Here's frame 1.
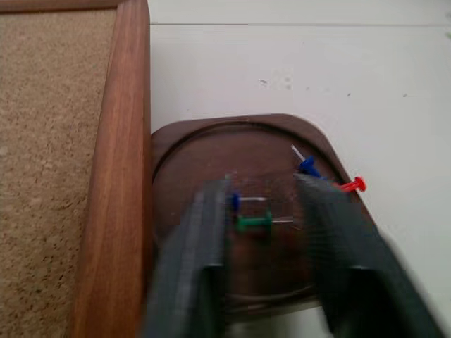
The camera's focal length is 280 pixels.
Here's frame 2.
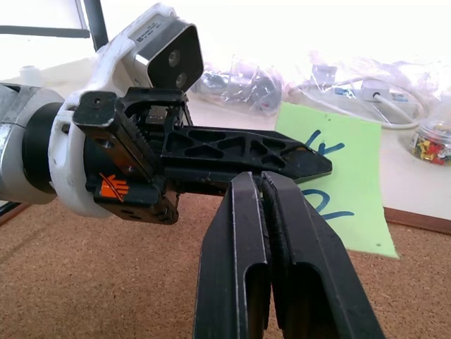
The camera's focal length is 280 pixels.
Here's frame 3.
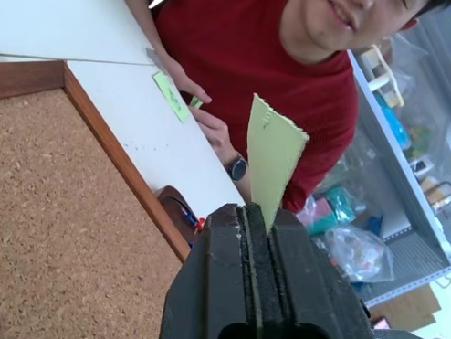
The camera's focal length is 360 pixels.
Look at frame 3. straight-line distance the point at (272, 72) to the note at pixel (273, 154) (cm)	60.3
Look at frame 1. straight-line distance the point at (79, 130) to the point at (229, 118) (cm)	7.9
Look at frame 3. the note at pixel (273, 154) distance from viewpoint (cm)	8.9
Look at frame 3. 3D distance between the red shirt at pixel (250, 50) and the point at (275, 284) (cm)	62.8
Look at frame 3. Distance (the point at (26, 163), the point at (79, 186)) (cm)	3.7
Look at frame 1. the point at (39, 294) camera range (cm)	8.1
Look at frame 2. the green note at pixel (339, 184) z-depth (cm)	13.5
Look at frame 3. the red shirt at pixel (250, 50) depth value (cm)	64.6
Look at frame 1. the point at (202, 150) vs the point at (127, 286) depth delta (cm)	5.8
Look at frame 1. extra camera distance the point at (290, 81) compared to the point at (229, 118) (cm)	4.6
